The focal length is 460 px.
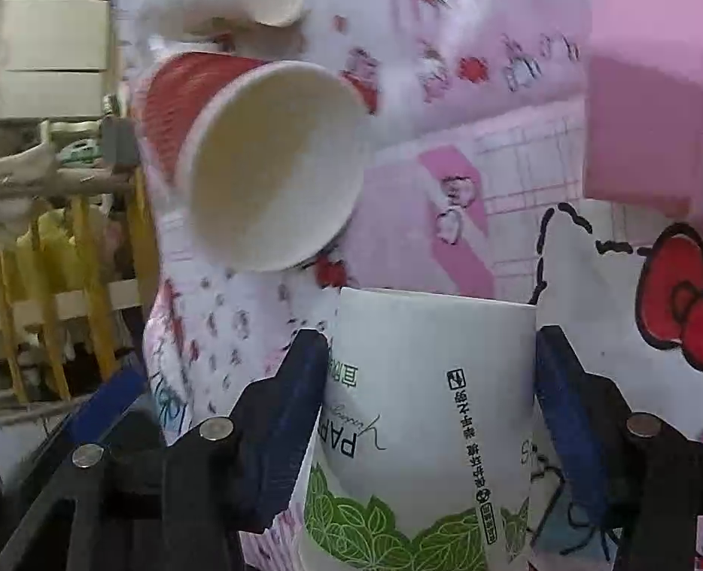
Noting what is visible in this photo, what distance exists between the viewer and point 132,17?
356mm

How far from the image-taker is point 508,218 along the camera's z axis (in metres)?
0.155

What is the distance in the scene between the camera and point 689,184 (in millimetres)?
71

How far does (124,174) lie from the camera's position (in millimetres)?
1431

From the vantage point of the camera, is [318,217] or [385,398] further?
[318,217]

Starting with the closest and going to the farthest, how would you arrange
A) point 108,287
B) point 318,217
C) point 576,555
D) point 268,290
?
point 576,555 → point 318,217 → point 268,290 → point 108,287

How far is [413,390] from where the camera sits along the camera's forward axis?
96 millimetres

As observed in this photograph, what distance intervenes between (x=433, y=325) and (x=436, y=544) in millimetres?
49

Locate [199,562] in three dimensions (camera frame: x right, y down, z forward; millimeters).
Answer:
(-23, 39, 54)

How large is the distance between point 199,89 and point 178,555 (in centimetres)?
15.7

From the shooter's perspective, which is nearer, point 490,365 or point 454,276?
point 490,365

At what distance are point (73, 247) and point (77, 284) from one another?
143mm

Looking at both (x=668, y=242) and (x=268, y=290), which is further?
(x=268, y=290)

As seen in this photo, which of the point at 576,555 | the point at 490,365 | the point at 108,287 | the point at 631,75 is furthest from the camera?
the point at 108,287

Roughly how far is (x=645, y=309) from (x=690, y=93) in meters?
0.079

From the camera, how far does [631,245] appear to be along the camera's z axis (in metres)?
0.123

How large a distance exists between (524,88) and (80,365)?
2139 mm

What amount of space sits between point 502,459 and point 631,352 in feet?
0.204

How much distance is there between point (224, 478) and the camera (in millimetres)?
77

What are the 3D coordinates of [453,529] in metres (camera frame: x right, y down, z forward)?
(0.020, 0.054, 0.090)

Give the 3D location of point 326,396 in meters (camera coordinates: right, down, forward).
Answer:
(-0.007, 0.027, 0.110)

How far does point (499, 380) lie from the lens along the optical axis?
97mm

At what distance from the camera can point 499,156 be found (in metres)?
0.153
